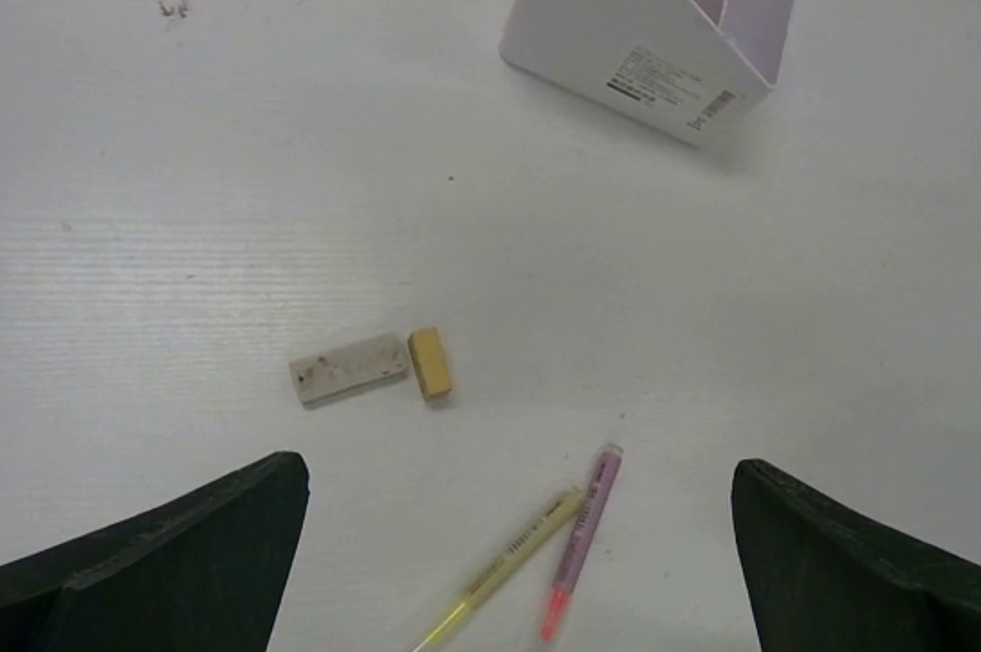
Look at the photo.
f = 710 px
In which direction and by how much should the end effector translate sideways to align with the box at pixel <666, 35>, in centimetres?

right by 6.7 cm

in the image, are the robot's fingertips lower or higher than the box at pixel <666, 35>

lower

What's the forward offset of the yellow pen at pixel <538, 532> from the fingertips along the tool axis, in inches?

3.5 in

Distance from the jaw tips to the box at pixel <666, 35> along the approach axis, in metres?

0.278 m

